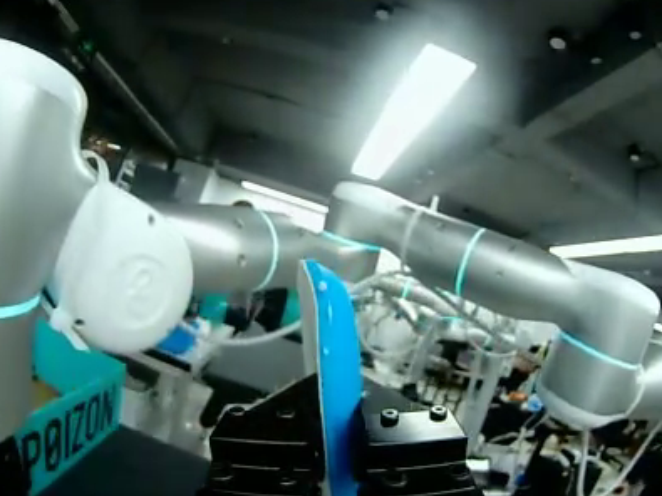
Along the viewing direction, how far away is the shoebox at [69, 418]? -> around 0.4 meters
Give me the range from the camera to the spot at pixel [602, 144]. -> around 2.2 meters
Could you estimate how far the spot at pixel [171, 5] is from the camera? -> around 2.3 meters
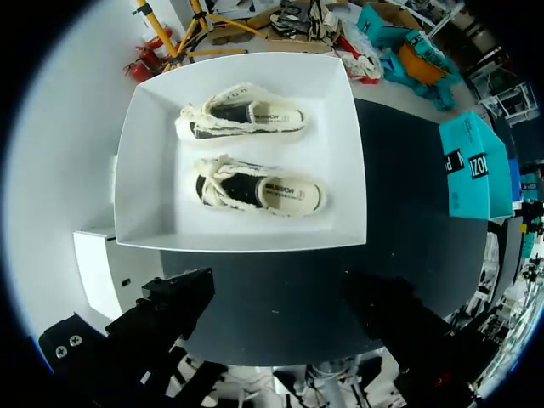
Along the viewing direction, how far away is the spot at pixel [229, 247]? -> around 0.2 meters
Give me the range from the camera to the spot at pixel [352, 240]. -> around 0.2 meters
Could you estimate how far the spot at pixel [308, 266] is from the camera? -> around 0.3 meters
